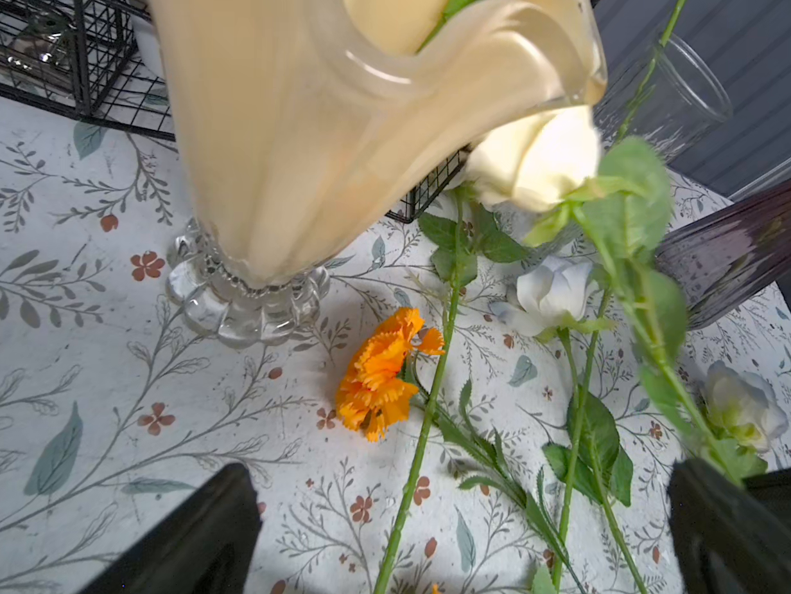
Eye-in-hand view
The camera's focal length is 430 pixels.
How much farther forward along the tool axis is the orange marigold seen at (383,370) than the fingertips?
Roughly 124 millimetres ahead of the tips.
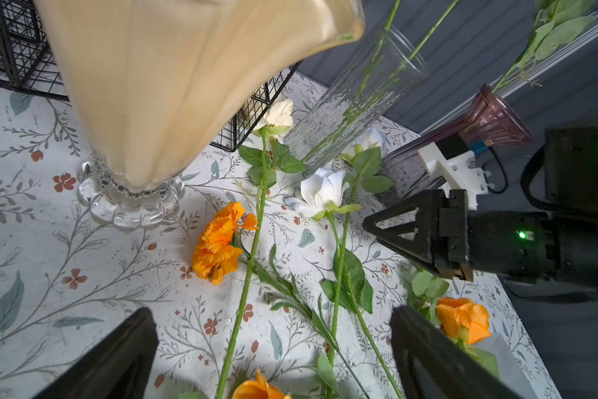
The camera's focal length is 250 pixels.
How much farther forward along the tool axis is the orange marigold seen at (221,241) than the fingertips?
Roughly 114 millimetres ahead of the tips.
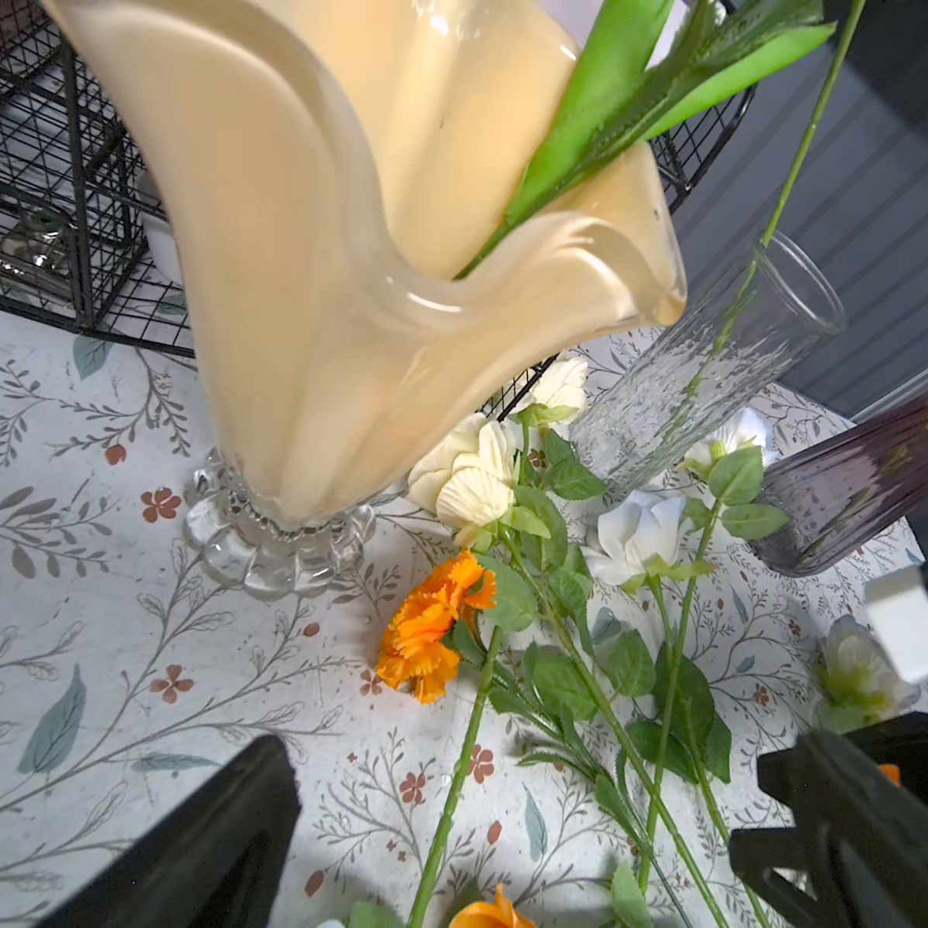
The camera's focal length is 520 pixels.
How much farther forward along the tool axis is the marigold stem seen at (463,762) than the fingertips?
Roughly 92 millimetres ahead of the tips.
